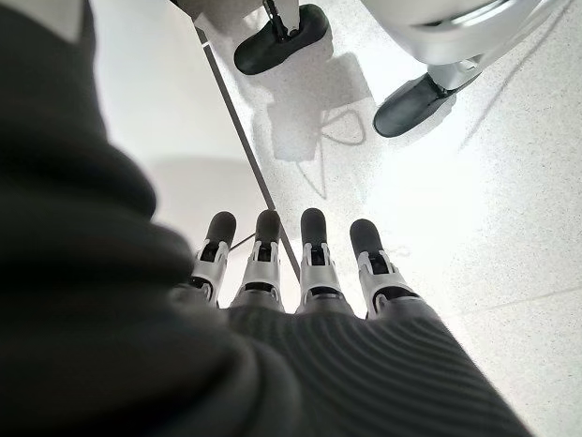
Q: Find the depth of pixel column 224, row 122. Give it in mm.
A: The camera depth at pixel column 224, row 122 is 476 mm.
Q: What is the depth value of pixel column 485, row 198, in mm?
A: Along the camera's viewing axis, pixel column 485, row 198 is 520 mm out.
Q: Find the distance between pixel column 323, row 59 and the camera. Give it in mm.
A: Pixel column 323, row 59 is at a depth of 542 mm.
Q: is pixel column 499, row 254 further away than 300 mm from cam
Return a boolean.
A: true
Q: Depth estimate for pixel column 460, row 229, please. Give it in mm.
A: From the lens, pixel column 460, row 229 is about 538 mm away.
